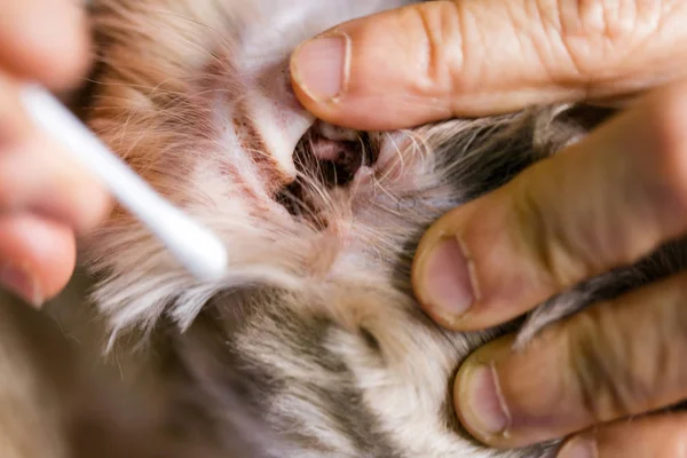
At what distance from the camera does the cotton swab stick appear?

142 mm

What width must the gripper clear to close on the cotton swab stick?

4 mm

